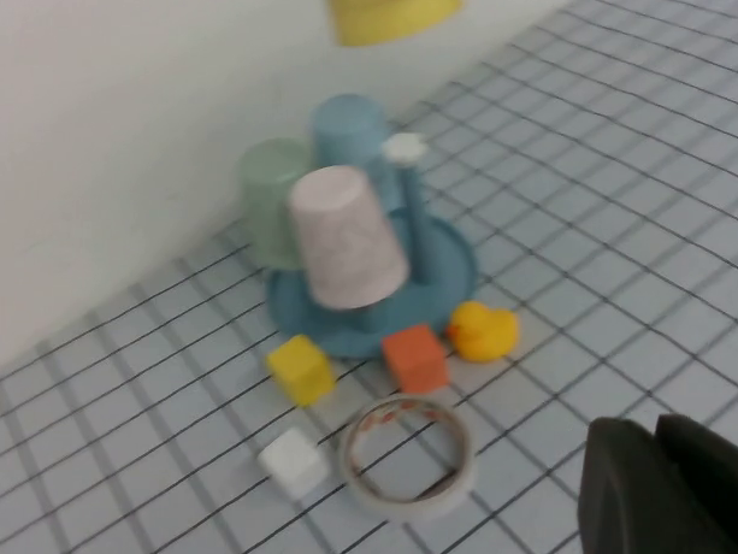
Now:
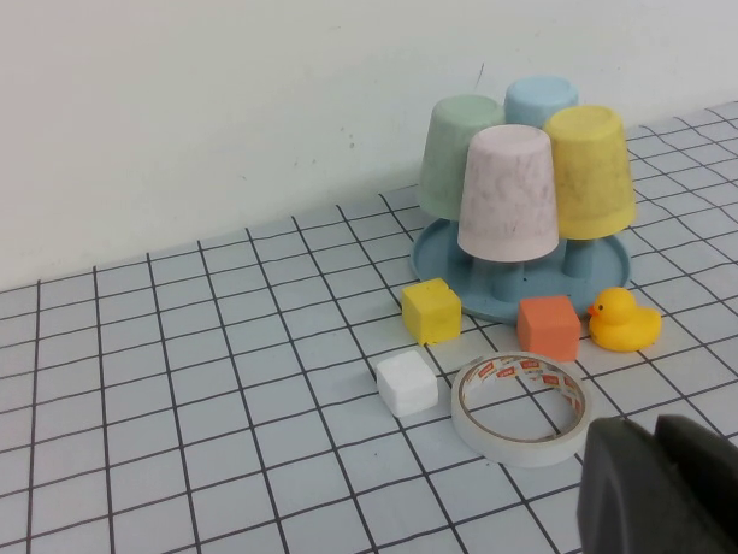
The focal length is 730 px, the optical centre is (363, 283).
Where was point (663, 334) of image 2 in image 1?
[522, 331]
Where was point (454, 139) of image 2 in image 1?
[272, 195]
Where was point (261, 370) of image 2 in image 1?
[146, 484]
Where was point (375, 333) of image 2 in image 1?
[250, 405]
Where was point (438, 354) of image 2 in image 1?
[320, 412]
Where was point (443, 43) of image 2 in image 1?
[240, 71]
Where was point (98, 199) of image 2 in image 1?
out of view
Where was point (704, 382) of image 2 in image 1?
[570, 374]
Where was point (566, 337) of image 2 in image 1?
[433, 367]
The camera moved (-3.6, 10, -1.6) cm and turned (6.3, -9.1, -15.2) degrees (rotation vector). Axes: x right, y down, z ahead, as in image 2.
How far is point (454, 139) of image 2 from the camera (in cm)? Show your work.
Match in image 1: (272, 195)
Lens distortion: small
Without the rotation = (272, 195) rotated by (-6.3, 9.1, 15.2) degrees = (403, 270)
Parallax in y = 270 − 139 = 131 px
Pixels from centre = 270 − 283 = -13 px
Depth = (focal length × move down − pixels from centre × move ahead) / parallax = (730 × 10 − (-13) × (-1.6)) / 131 = (7300 − 20.8) / 131 = 7279.2 / 131 = 55.6 cm
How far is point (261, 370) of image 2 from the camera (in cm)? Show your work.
Match in image 1: (146, 484)
Lens distortion: small
Without the rotation = (146, 484) rotated by (-6.3, 9.1, 15.2) degrees = (207, 513)
Parallax in y = 513 − 370 = 143 px
Pixels from centre = 513 − 283 = 230 px
Depth = (focal length × move down − pixels from centre × move ahead) / parallax = (730 × 10 − 230 × (-1.6)) / 143 = (7300 − (-368)) / 143 = 7668 / 143 = 53.6 cm
